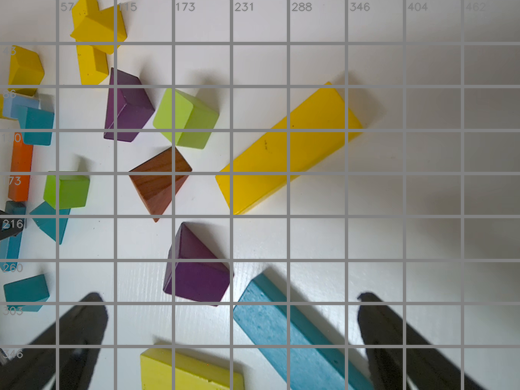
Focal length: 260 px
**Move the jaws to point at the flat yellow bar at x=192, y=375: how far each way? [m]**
Left by 0.025 meters / down by 0.115 meters.

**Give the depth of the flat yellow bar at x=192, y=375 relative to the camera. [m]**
Approx. 0.178 meters.

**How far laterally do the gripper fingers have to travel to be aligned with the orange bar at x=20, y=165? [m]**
Left by 0.282 meters.

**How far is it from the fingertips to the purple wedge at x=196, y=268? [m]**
Approx. 0.080 meters.

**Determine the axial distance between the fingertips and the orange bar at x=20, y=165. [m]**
Approx. 0.242 meters.

